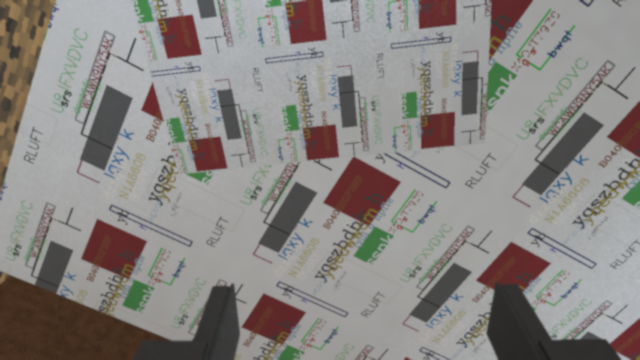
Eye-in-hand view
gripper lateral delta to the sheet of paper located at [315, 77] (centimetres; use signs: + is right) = -2
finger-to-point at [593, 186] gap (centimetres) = 41
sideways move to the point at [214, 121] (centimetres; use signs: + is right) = -11
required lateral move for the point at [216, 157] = left
